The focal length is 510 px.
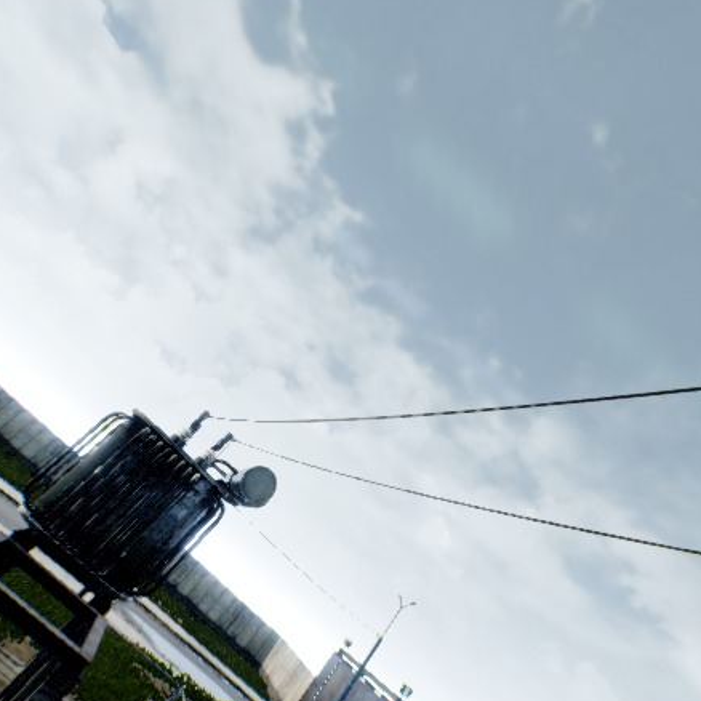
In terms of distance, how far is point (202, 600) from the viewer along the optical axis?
47.3 metres

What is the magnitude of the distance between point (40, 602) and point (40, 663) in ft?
38.2

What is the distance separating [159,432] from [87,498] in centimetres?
183

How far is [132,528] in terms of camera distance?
1012 cm

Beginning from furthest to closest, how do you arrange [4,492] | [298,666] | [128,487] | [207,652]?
[298,666] → [207,652] → [4,492] → [128,487]

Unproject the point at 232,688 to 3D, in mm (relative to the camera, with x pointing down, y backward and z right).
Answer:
(22616, -33695, -7779)

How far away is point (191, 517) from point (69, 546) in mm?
2272

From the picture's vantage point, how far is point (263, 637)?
48.1m

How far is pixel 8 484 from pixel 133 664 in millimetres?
19098

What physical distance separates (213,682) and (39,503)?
2720 cm

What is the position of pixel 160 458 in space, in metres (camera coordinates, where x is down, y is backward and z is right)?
(2.26, -10.62, -3.87)

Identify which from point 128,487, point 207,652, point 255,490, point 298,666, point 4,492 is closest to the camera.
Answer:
point 128,487

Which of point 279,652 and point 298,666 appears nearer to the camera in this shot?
point 298,666

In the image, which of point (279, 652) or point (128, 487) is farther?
point (279, 652)

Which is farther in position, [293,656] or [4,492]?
[293,656]

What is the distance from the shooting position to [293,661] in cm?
4232

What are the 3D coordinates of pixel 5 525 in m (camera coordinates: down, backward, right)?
(8.95, -26.38, -17.33)

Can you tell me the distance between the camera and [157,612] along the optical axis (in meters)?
35.3

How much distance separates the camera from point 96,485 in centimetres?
1014

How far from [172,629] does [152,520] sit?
29565mm

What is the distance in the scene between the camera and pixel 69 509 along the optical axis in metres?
10.3

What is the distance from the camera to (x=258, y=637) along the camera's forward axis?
158 feet

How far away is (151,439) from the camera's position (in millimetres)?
10700
